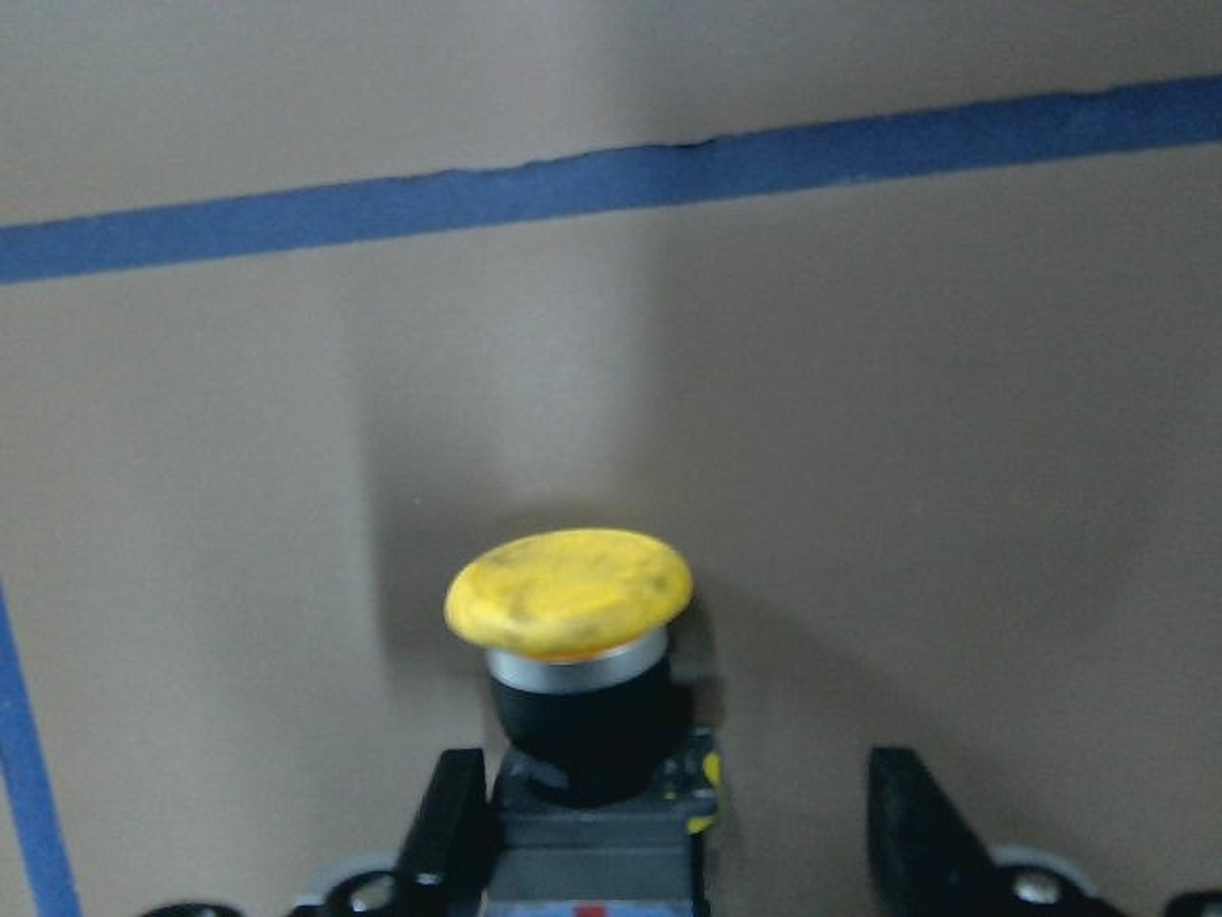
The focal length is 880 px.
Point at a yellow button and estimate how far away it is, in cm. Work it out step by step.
Position in the image: (575, 593)
Edge pixels: (447, 595), (690, 595)
Size in pixels = 690 − 447 = 243 px
Actual size ≈ 3.8 cm
Distance = focal length × actual size ÷ size in pixels = 880 × 3.8 ÷ 243 = 13.8 cm
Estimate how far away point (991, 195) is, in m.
0.143
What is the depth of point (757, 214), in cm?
14.6
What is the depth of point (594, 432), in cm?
15.6
